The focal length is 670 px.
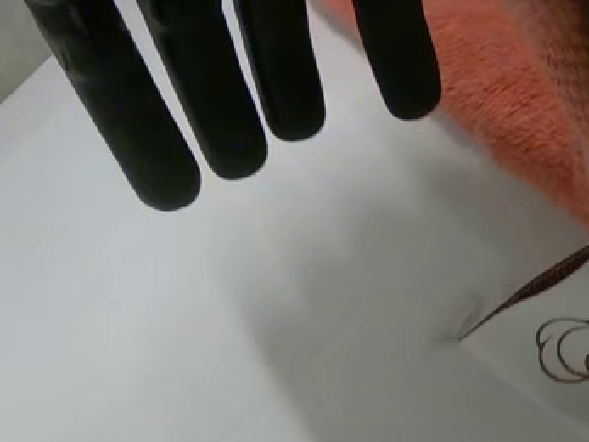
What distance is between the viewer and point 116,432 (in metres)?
0.234

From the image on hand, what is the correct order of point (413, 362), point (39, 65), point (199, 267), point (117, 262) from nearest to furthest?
1. point (413, 362)
2. point (199, 267)
3. point (117, 262)
4. point (39, 65)

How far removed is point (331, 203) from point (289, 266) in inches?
1.04

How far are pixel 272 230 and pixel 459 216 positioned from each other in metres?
0.076

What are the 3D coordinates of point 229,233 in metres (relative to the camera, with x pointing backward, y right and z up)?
(-0.262, -0.024, -0.005)

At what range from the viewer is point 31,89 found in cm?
62.1

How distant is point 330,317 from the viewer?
0.199 m

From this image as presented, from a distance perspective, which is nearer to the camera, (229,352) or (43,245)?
(229,352)

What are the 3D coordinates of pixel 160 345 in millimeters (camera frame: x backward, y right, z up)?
(-248, -48, -46)

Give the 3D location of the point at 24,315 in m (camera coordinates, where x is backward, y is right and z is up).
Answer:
(-0.341, -0.132, -0.047)

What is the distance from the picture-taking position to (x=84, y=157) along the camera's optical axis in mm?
428

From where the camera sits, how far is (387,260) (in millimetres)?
197

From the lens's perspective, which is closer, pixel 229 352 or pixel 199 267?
pixel 229 352

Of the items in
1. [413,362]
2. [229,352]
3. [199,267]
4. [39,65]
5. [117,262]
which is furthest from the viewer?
[39,65]

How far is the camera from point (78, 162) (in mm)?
430

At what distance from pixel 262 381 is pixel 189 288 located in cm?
6.8

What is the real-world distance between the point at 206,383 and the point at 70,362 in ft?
0.299

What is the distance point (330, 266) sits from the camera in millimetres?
212

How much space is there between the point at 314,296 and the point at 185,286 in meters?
0.071

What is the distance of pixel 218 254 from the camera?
0.259 m

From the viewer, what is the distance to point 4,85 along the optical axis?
2.148 ft

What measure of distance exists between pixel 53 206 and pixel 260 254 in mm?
213
